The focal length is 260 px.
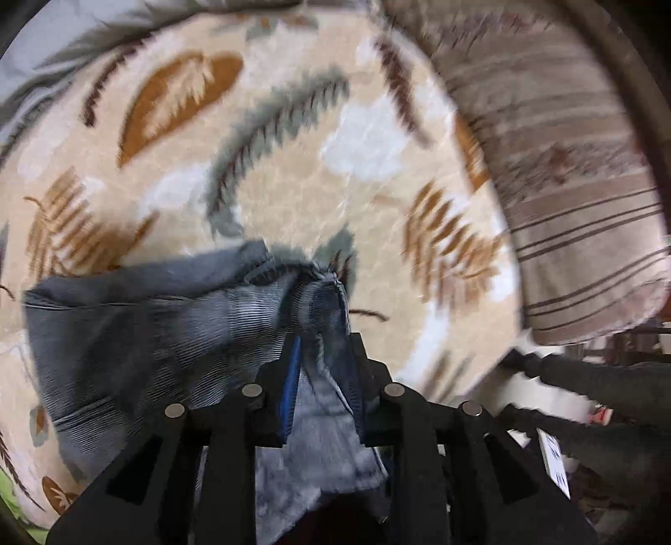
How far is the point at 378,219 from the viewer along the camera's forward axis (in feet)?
0.75

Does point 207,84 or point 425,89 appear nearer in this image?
point 207,84

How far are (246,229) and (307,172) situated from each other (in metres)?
0.07

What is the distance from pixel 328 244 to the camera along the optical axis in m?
0.21

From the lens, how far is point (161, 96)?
0.18 metres

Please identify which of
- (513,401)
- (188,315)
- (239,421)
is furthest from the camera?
(513,401)

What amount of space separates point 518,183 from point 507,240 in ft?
0.27

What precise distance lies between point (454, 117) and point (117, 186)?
0.42 m

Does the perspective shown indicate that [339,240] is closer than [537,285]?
Yes

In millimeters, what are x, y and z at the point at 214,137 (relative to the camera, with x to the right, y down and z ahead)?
(-97, -124, 196)

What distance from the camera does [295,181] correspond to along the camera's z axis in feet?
0.70

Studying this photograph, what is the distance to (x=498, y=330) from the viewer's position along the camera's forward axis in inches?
10.54

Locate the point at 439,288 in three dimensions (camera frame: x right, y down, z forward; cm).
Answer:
(11.6, 1.4, 23.7)

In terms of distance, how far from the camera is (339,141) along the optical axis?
22.9cm

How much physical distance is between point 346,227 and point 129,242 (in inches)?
7.32

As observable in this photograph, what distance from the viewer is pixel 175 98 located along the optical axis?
0.19 meters

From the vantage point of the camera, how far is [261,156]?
0.678 ft

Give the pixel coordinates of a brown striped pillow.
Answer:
[565,167]
